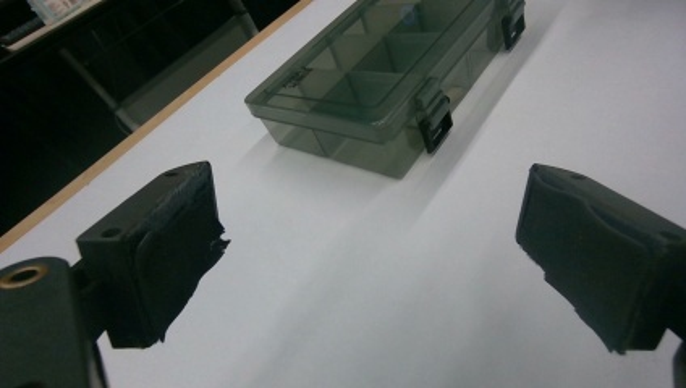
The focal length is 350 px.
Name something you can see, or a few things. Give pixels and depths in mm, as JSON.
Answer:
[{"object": "box", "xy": [381, 80], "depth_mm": 226}]

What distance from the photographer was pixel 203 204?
8.9 centimetres

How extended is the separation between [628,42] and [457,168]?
147mm

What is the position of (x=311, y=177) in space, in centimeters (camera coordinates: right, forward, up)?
(-2.3, 25.3, 1.2)

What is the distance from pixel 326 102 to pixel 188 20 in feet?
6.134

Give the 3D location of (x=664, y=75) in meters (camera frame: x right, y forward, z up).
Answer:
(0.184, 0.200, 0.068)

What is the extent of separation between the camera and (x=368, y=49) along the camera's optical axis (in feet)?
0.923

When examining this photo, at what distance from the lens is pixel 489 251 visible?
0.547ft

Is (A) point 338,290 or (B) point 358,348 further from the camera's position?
(A) point 338,290

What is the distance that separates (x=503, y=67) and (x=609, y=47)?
64 millimetres

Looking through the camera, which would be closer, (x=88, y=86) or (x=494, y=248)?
(x=494, y=248)

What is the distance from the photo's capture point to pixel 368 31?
0.328 m

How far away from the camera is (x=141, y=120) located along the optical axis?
63.01 inches

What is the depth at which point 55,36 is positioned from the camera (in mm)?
888

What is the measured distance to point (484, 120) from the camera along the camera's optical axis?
0.745ft

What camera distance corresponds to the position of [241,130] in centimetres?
34.0

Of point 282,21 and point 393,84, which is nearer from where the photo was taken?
point 393,84

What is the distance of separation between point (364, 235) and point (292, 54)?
30.3 centimetres
